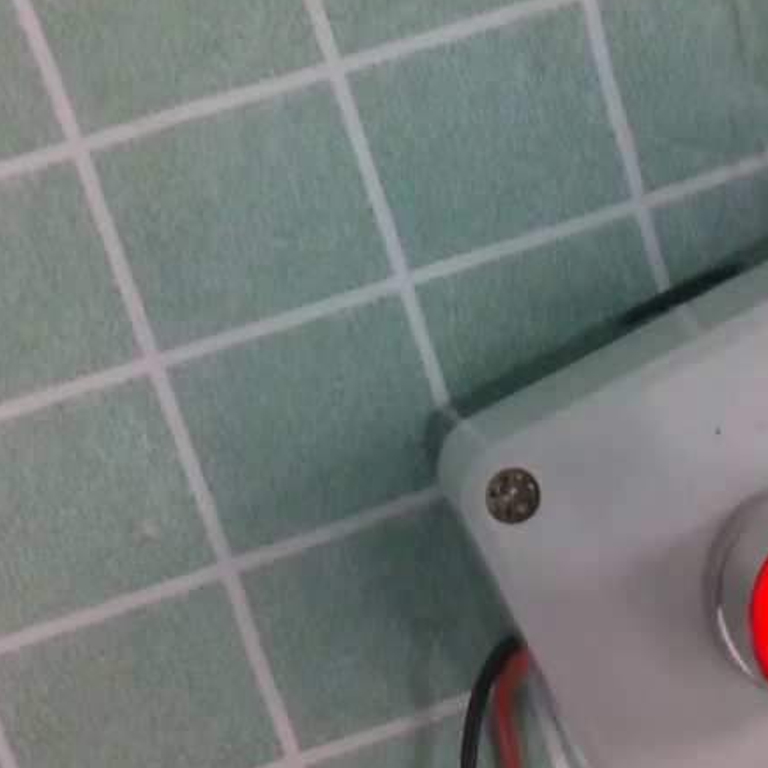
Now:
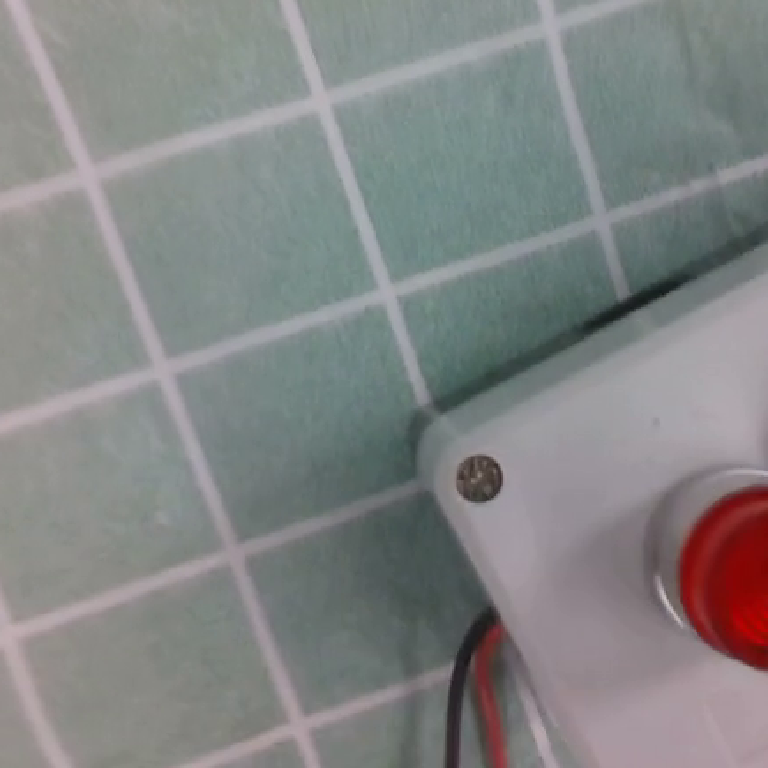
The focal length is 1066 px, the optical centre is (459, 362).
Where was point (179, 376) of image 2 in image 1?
[172, 370]
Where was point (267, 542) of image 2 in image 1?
[266, 556]
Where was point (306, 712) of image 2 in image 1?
[303, 746]
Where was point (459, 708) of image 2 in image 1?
[475, 743]
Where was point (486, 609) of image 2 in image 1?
[509, 636]
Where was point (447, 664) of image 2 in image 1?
[463, 695]
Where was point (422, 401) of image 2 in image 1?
[441, 400]
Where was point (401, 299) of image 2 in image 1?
[419, 287]
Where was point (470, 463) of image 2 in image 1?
[503, 478]
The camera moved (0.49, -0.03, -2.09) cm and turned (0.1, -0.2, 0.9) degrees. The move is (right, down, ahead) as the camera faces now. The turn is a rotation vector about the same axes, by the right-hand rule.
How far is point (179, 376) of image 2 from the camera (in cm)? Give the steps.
Match in image 1: (172, 370)
Lens distortion: small
Corrected for the turn = (172, 370) rotated by (-0.1, 0.2, -0.9) degrees = (176, 376)
Shift in x = 176 − 179 = -3 px, too small to triangulate
Estimated depth ≈ 21.7 cm
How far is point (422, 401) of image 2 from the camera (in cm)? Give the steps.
Match in image 1: (441, 400)
Lens distortion: small
Corrected for the turn = (441, 400) rotated by (-0.1, 0.2, -0.9) degrees = (445, 402)
Shift in x = 445 − 422 = 23 px
Pixels from centre = 445 − 459 = -14 px
Depth = (focal length × move right − pixels from centre × move ahead) ÷ shift = (1066 × 0.49 − (-14) × (-2.09)) ÷ 23 = (522.34 − 29.26) ÷ 23 = 493.08 ÷ 23 = 21.4 cm
